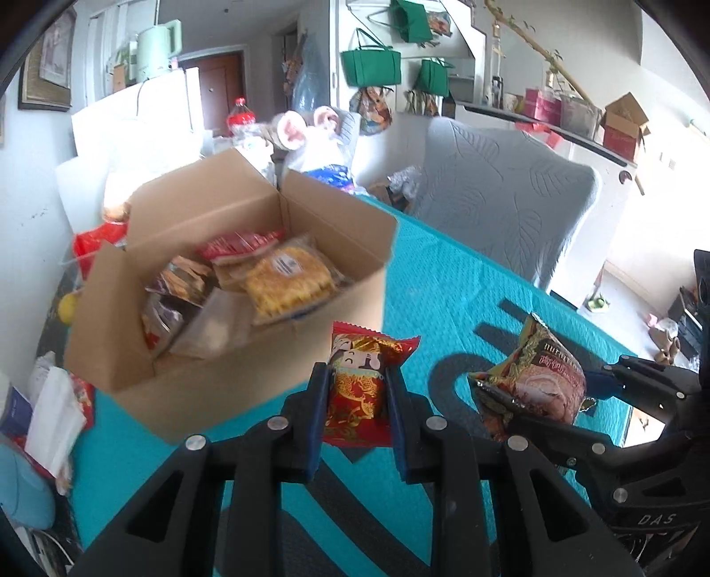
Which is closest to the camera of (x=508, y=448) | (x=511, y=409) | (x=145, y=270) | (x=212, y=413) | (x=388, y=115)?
(x=508, y=448)

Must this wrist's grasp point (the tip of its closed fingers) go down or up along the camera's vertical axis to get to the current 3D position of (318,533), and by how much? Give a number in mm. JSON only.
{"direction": "down", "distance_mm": 126}

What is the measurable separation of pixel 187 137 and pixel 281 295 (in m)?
0.451

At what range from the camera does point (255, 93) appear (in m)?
2.531

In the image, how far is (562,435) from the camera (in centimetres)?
8.1

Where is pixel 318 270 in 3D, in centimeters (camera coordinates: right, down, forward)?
(-3.4, -2.9, 25.8)

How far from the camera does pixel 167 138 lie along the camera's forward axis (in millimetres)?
365

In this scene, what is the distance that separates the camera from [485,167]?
0.515m

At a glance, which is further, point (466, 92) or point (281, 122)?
point (466, 92)

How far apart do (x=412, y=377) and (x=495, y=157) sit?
0.544 m

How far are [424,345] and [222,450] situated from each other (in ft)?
0.749

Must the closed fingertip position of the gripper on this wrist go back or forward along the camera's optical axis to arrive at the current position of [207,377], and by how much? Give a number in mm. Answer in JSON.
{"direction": "forward", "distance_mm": 24}

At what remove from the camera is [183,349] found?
0.765 ft

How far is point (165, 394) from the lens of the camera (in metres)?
0.140

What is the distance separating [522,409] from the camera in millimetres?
98

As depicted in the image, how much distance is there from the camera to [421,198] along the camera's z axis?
0.648 meters

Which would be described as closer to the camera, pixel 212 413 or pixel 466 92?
pixel 212 413

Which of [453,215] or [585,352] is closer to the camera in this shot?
[585,352]

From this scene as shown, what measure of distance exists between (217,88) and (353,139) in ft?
11.710

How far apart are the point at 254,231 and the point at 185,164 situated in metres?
0.298

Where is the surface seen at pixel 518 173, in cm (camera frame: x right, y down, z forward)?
(35.4, -27.2, 46.3)

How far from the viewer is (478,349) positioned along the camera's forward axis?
0.850 feet

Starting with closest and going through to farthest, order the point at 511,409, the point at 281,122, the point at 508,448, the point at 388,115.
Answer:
the point at 508,448 < the point at 511,409 < the point at 281,122 < the point at 388,115

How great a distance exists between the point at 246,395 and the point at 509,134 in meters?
0.709

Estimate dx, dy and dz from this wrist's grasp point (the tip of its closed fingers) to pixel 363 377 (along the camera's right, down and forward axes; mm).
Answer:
(4, -3, -20)

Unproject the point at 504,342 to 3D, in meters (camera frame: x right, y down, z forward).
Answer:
(0.164, 0.046, 0.263)

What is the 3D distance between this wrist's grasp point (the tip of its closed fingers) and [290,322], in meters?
0.063
